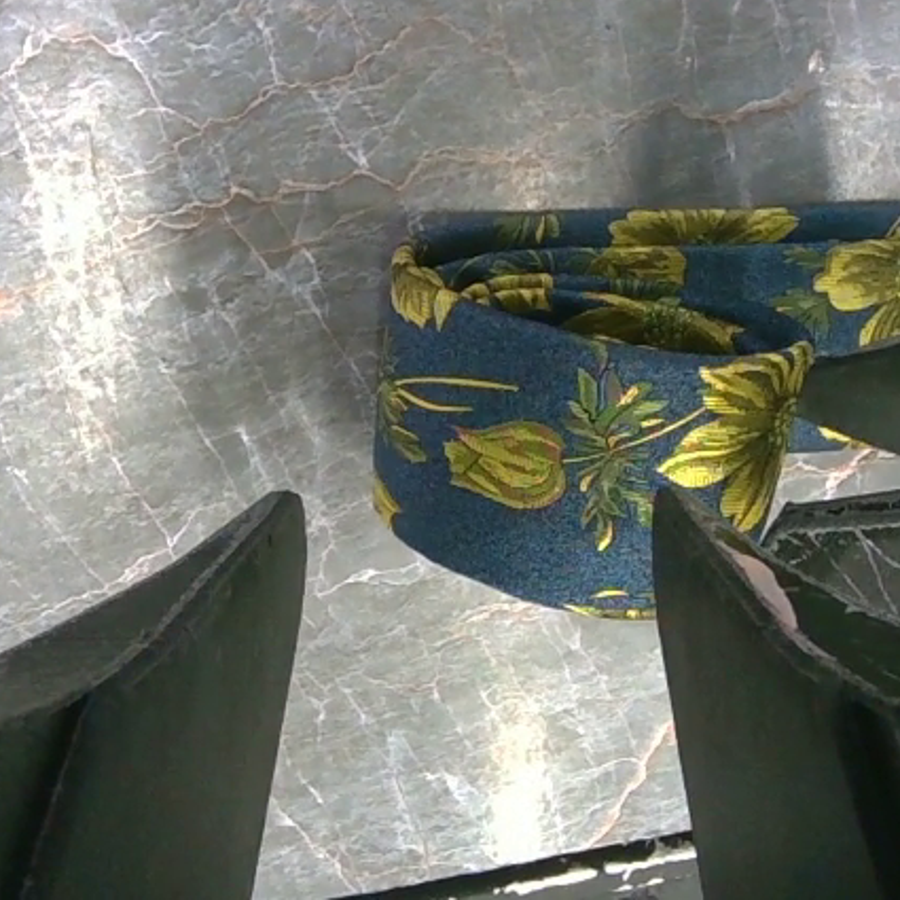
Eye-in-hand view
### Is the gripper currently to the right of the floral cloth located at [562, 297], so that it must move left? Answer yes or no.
no

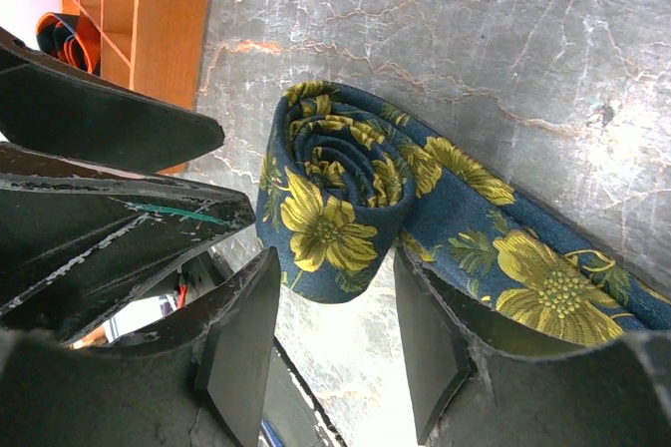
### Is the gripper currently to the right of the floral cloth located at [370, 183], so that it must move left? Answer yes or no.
no

